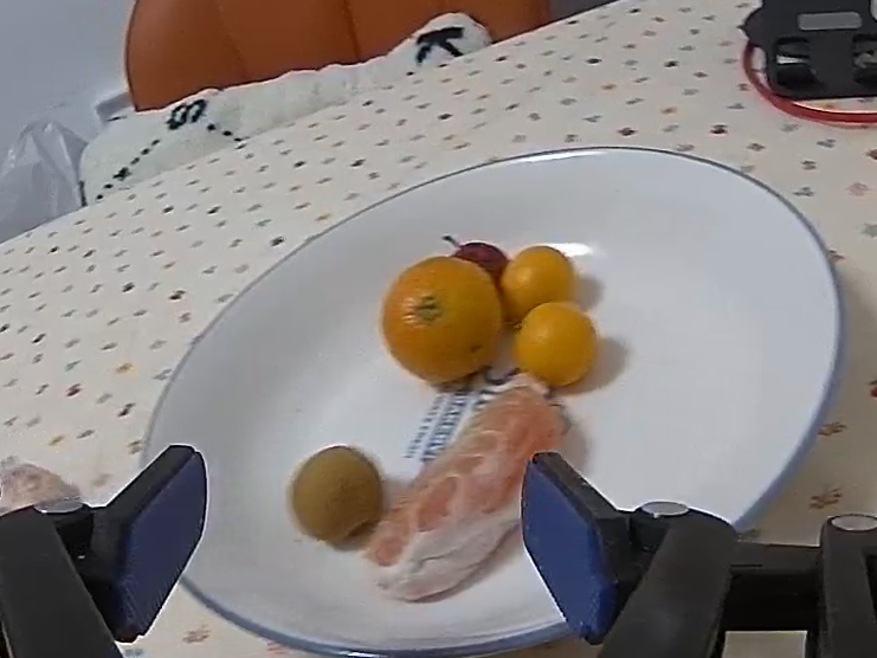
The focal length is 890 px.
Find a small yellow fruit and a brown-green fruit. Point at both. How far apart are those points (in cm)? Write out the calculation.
Small yellow fruit: at (554, 348), depth ≈ 25.5 cm
Brown-green fruit: at (336, 497), depth ≈ 23.7 cm
Offset across the image ≈ 7.5 cm
Depth offset = 25.5 - 23.7 = 1.8 cm
Distance = √(offset across the image² + depth offset²) = √(7.5² + 1.8²) = 7.7 cm
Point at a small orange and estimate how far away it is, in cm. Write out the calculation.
Position in the image: (442, 321)
Edges: (387, 347), (497, 292)
Span in pixels = √((497 - 387)² + (347 - 292)²) = 123 px
Real span ≈ 3.8 cm
Distance = focal length · real span / span in pixels = 890 · 3.8 / 123 = 27.5 cm
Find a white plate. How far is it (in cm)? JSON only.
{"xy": [711, 294], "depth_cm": 25.7}
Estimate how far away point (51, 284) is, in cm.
51.5
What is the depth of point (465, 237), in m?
0.33
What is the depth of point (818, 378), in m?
0.19
